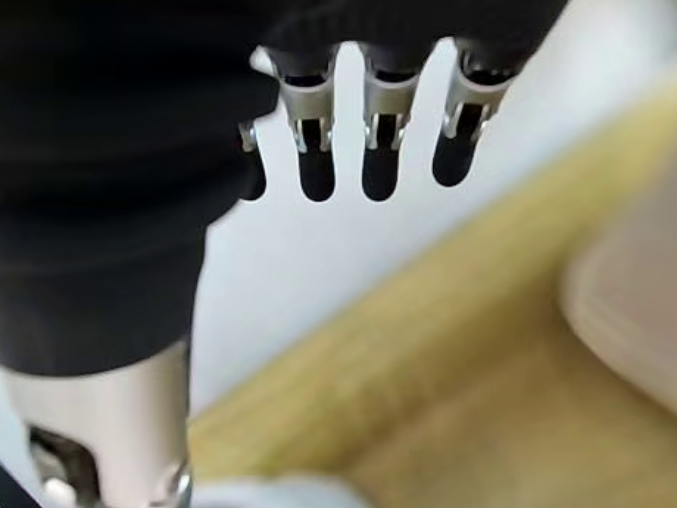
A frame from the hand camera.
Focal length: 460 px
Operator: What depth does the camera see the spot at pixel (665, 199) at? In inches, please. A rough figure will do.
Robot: 7 inches
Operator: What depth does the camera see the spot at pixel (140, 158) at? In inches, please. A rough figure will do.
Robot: 2 inches
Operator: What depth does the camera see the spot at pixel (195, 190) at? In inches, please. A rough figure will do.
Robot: 2 inches
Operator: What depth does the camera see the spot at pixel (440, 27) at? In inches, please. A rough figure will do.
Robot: 3 inches
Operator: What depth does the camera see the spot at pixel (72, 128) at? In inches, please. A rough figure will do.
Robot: 2 inches
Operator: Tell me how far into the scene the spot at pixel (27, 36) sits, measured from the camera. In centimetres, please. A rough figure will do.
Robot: 4 centimetres
